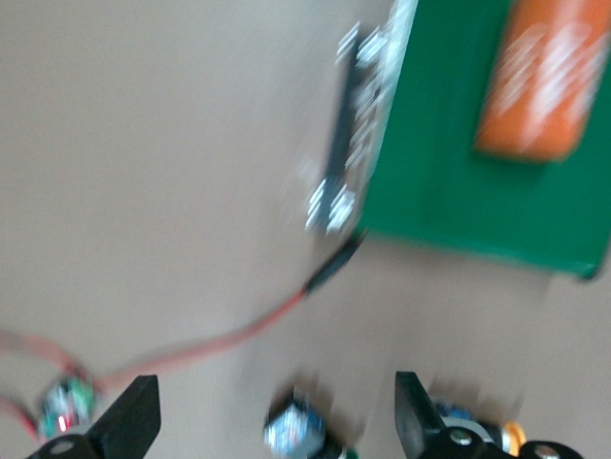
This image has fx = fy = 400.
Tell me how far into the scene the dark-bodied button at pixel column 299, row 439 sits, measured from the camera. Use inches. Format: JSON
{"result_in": 12}

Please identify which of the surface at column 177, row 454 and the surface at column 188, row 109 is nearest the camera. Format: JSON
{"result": "surface at column 188, row 109"}

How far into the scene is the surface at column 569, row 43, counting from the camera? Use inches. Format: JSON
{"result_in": 8}

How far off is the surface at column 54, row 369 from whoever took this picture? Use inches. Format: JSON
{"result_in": 13}

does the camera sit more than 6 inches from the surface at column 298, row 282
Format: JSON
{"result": true}

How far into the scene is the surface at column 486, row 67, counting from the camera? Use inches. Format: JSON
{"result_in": 9}

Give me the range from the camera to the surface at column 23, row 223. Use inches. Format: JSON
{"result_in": 12}

